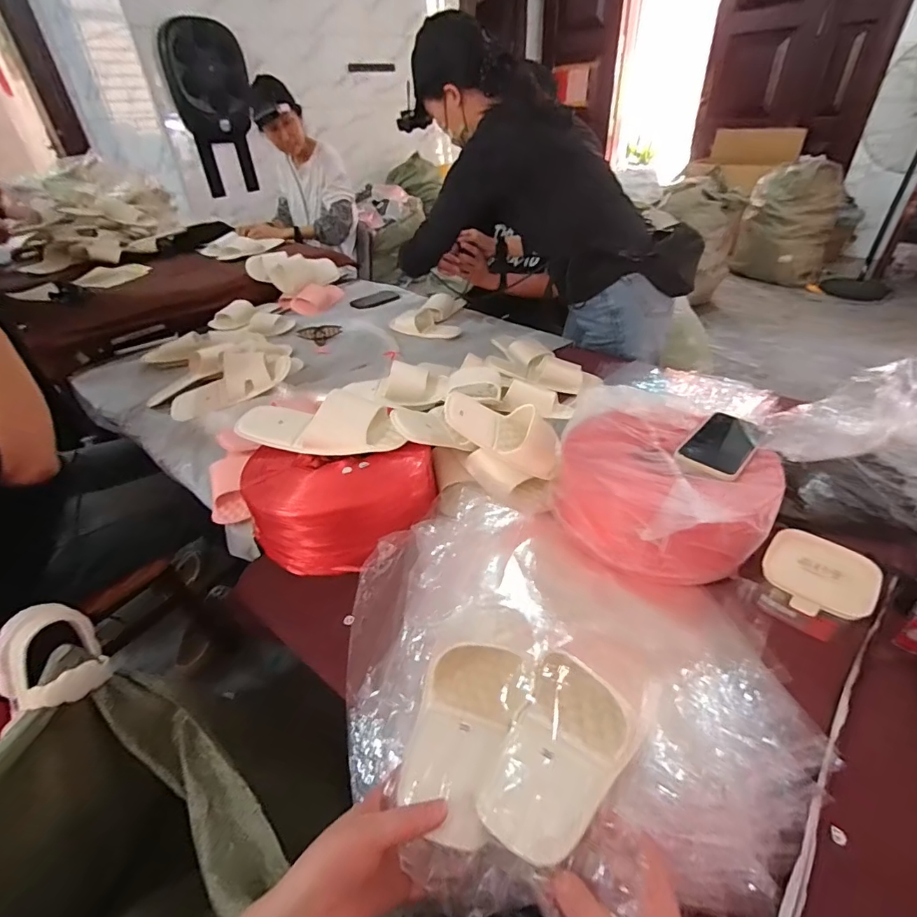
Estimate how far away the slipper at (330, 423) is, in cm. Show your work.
Edges: (234, 427), (394, 427)
Real size across the view ≈ 24.4 cm
Size in the image = 394 - 234 = 160 px
Focal length ≈ 470 px
Depth = focal length × real size / size in the image = 470 × 24.4 / 160 = 71.7 cm
